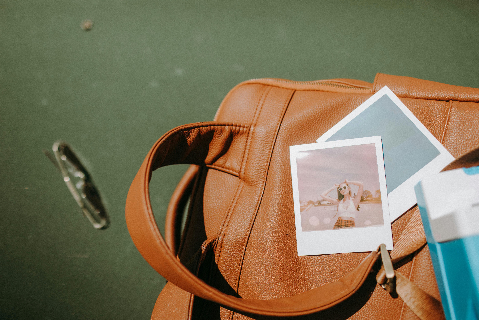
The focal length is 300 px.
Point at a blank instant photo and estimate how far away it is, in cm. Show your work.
Position in the image: (396, 145)
Opposite edges: (362, 103), (420, 178)
Size in pixels = √((420 − 362)² + (178 − 103)²) = 95 px
Actual size ≈ 9.6 cm
Distance from the camera = focal length × actual size / size in pixels = 300 × 9.6 / 95 = 30.3 cm
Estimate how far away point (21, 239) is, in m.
0.48
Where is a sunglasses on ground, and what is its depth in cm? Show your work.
Position in the image: (79, 184)
Opposite edges: (55, 142), (106, 228)
Size in pixels = √((106 − 55)² + (228 − 142)²) = 100 px
Actual size ≈ 15.9 cm
Distance from the camera = focal length × actual size / size in pixels = 300 × 15.9 / 100 = 47.7 cm
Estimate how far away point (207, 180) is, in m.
0.32
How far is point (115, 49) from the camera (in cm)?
53.3
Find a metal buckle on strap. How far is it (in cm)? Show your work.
Position in the image: (388, 270)
Opposite edges: (383, 243), (392, 292)
Size in pixels = √((392 − 383)² + (292 − 243)²) = 50 px
Actual size ≈ 4.3 cm
Distance from the camera = focal length × actual size / size in pixels = 300 × 4.3 / 50 = 25.8 cm
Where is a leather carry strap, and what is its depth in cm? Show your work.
Position in the image: (164, 258)
Opposite edges: (146, 158), (315, 312)
Size in pixels = √((315 − 146)² + (312 − 158)²) = 229 px
Actual size ≈ 19.3 cm
Distance from the camera = focal length × actual size / size in pixels = 300 × 19.3 / 229 = 25.3 cm
